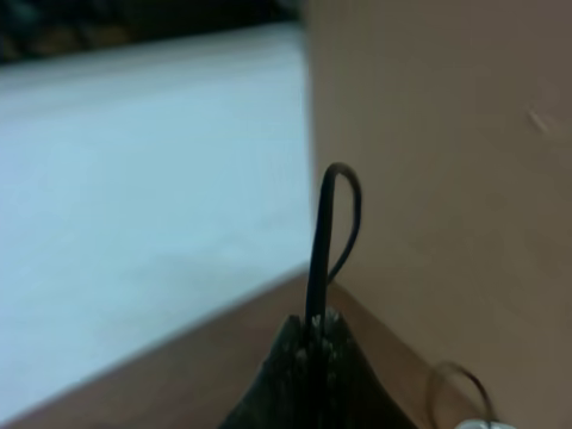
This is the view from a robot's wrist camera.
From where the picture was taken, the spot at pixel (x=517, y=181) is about 31.7 cm away.
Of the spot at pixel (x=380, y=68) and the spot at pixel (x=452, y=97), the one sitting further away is the spot at pixel (x=380, y=68).
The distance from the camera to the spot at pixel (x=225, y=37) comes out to 46.8 cm.
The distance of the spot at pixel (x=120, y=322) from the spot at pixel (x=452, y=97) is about 47.9 cm.
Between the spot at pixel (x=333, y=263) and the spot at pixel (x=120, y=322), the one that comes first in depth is the spot at pixel (x=120, y=322).
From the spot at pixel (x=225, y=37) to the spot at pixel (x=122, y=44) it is 11.7 cm.
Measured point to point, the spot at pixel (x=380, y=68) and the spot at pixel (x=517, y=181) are 18.0 cm apart.
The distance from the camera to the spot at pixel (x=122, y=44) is 43.1 cm.
